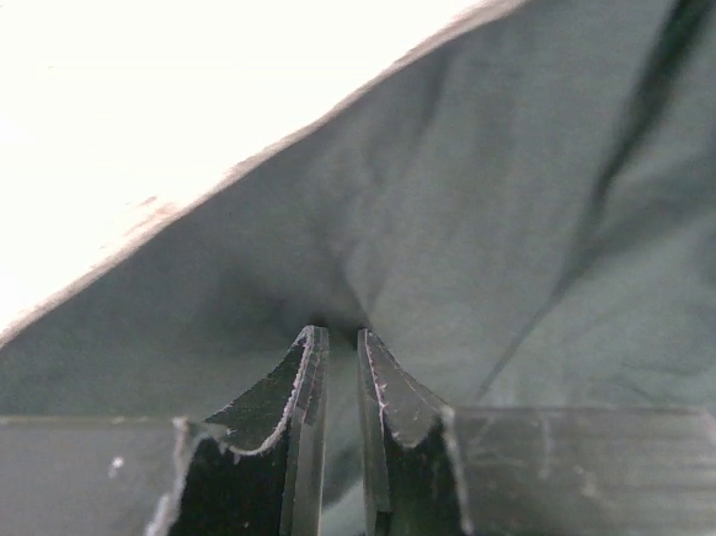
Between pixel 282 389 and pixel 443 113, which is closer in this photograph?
pixel 282 389

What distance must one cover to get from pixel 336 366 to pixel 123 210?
8.0 centimetres

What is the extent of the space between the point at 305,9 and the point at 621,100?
0.101 meters

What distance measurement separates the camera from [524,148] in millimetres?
149

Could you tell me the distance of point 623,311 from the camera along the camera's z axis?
0.189 meters

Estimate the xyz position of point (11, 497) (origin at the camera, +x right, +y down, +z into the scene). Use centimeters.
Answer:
(-2.2, 1.5, 3.0)

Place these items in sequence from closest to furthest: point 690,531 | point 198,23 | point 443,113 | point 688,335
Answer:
point 690,531
point 198,23
point 443,113
point 688,335

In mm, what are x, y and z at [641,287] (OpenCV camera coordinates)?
(110, 7, 186)

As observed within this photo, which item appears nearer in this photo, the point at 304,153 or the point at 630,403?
the point at 304,153

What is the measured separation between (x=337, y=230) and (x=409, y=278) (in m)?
0.029

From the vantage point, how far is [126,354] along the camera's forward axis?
0.137 m

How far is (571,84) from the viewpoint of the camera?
146 millimetres

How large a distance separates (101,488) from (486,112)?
0.453ft

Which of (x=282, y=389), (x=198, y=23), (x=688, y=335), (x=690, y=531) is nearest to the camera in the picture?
(x=690, y=531)

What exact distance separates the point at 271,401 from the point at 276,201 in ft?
0.212

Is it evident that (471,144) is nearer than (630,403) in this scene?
Yes

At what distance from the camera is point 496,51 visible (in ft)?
0.450

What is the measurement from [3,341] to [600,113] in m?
0.188

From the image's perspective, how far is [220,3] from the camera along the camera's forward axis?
0.390 feet

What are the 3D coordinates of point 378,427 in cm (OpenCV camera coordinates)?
(0.3, 2.4, 7.3)

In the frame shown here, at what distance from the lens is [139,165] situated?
4.94 inches

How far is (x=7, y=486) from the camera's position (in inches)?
1.19

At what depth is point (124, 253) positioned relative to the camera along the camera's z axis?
0.433 feet
